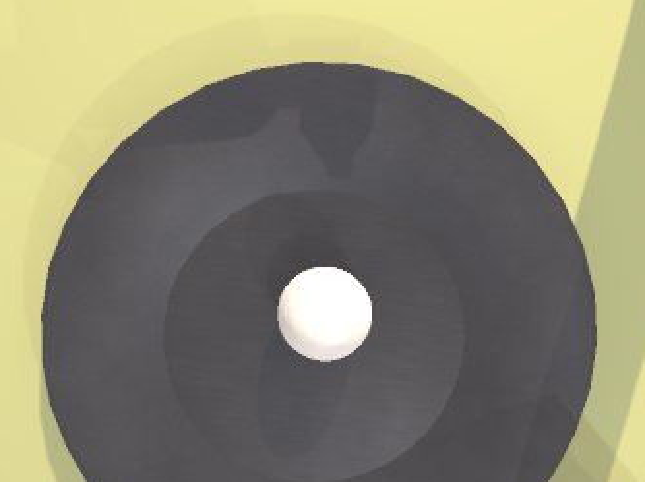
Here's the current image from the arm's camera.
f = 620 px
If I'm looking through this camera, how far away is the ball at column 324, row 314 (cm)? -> Approximately 24.2 centimeters
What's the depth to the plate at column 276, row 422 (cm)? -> Approximately 28.4 centimeters
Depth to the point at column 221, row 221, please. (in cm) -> Approximately 27.5 centimeters
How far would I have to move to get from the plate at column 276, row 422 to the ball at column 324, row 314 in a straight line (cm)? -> Approximately 7.5 centimeters
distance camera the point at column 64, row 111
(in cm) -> Approximately 26.9 centimeters
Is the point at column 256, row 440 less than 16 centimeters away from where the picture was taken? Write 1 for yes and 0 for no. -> 0
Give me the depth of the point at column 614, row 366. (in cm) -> Approximately 29.9 centimeters
